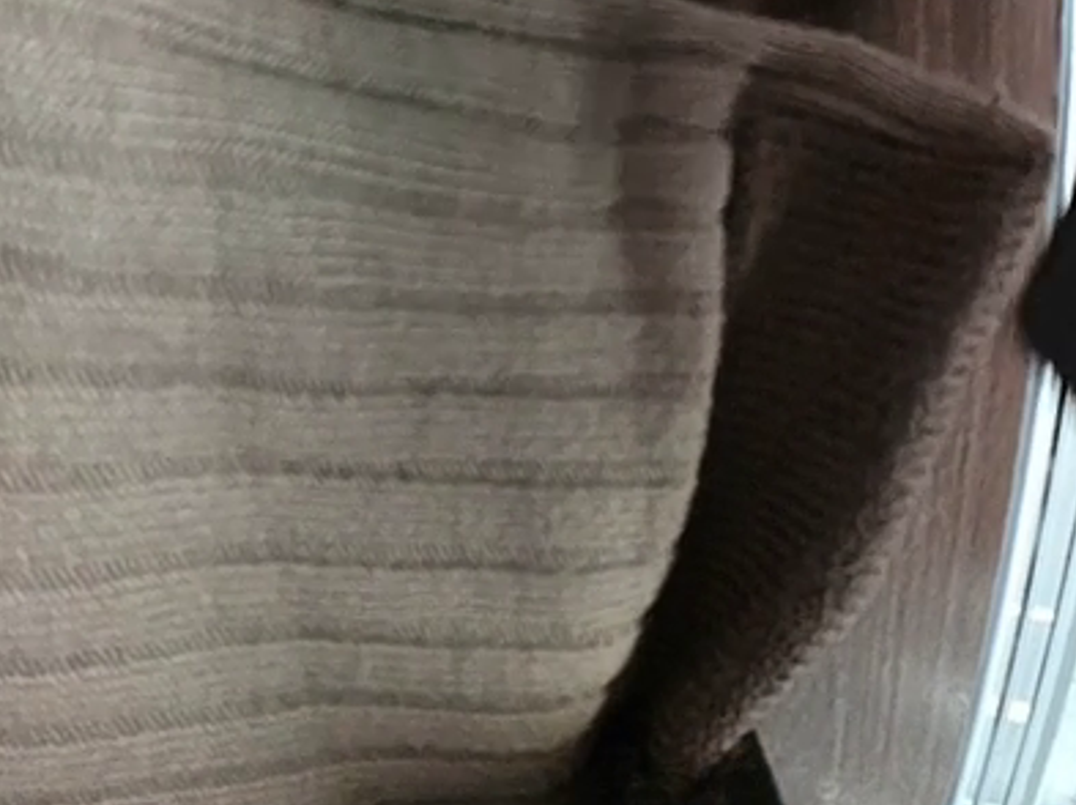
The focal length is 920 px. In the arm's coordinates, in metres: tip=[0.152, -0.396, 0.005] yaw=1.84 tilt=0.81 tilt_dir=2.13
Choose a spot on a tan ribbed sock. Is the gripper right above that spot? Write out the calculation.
Tan ribbed sock: at (247, 280)
Going straight down, the gripper lands at: (647, 727)
Gap right in the picture: about -0.038 m
Gap up in the picture: about 0.059 m
Picture right, in the arm's axes = (cos(yaw), sin(yaw)) = (cos(1.84), sin(1.84)) = (-0.266, 0.964)
Picture up, in the arm's axes = (-sin(yaw), cos(yaw)) = (-0.964, -0.266)
Move = gap right * picture right + gap up * picture up = -0.038 * (-0.266, 0.964) + 0.059 * (-0.964, -0.266) = (-0.047, -0.052) m
Goal = tip + move = (0.152, -0.396) + (-0.047, -0.052) = (0.105, -0.448) m
Distance to move = sqrt((-0.047)^2 + (-0.052)^2) = 0.070 m
Lined up (within 0.02 m)? 0.070 >= 0.02, so no
